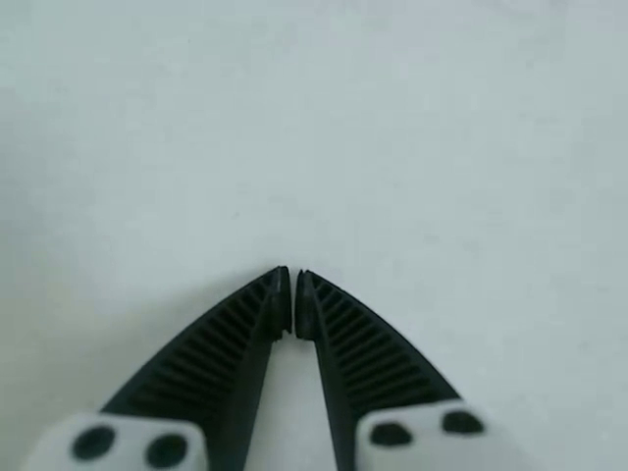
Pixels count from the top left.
How far from the surface at (392, 173) is the surface at (136, 52)?
a) 91 millimetres
b) 30 millimetres
c) 158 millimetres
d) 53 millimetres

a

How far is the surface at (136, 52) from where the picture was taken?
a) 138 millimetres
b) 78 millimetres
c) 44 millimetres

a

What's the depth of the surface at (392, 173) in this frame?
a) 156 millimetres
b) 622 millimetres
c) 312 millimetres
d) 78 millimetres

a

The surface at (163, 304) is how far from the camera?
a) 313 millimetres
b) 142 millimetres
c) 688 millimetres

b

What's the depth to the surface at (257, 210)?
a) 146 millimetres
b) 37 millimetres
c) 19 millimetres
d) 74 millimetres

a

Please report the distance between the lens and the surface at (255, 326).
a) 37 millimetres
b) 107 millimetres
c) 182 millimetres
d) 63 millimetres

b

How far away from the viewer does the surface at (411, 384) sit?
a) 194 millimetres
b) 88 millimetres

b

Estimate depth: the surface at (359, 238).
a) 153 millimetres
b) 72 millimetres

a

